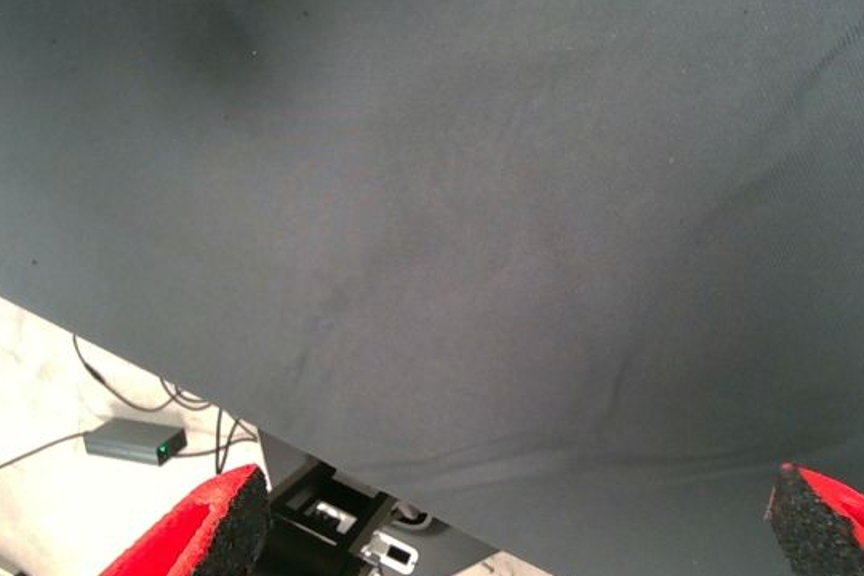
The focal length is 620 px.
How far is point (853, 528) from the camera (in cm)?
8.1
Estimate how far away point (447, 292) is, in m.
0.229
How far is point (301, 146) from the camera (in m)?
0.223
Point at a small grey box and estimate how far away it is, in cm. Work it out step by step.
Position in the image: (122, 439)
Edges: (87, 434), (181, 448)
Size in pixels = √((181 − 87)² + (448 − 434)²) = 95 px
Physical size ≈ 22.0 cm
Distance from the camera = focal length × physical size / size in pixels = 620 × 22.0 / 95 = 143.6 cm
